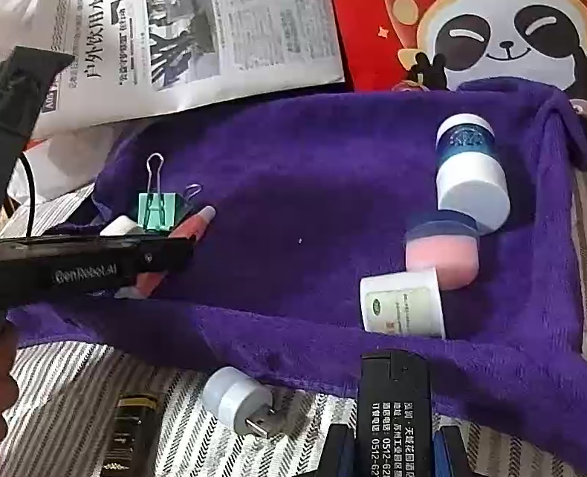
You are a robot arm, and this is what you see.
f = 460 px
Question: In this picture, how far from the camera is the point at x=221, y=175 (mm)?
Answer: 352 mm

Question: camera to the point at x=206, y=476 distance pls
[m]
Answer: 0.171 m

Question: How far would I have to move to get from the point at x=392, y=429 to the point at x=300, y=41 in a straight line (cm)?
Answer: 29.3 cm

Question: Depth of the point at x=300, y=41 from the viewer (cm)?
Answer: 32.2 cm

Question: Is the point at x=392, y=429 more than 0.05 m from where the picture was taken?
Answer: yes

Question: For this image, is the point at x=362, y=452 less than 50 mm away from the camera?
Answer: no

